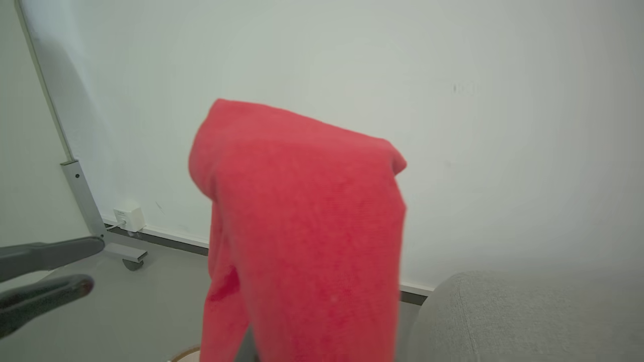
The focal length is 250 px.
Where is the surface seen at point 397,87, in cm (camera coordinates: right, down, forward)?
(16.2, -23.9, 51.2)

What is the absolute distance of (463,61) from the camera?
0.46 meters

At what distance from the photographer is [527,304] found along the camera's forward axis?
1.031ft

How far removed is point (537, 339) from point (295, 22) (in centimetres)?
66.7

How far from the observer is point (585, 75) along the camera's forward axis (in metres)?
0.41

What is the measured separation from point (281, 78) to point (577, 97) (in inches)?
23.45

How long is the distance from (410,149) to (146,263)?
3.157 feet

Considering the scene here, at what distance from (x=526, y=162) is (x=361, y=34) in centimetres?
43.2

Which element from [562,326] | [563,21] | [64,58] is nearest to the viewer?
[562,326]

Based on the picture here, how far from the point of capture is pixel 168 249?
0.95 m

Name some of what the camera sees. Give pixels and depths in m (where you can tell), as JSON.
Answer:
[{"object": "metal post", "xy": [83, 201], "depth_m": 0.759}, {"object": "white plug", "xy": [129, 216], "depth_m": 0.893}, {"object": "cloth", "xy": [307, 241]}]

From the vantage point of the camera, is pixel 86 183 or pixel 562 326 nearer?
pixel 562 326

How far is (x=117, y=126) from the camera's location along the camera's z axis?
782mm

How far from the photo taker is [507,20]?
41.3cm

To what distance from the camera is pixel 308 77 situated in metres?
0.56

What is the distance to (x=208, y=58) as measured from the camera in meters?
0.60

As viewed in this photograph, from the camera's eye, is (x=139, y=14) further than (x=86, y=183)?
No

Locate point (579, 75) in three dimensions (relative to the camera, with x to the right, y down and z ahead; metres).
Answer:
(0.469, -0.228, 0.412)
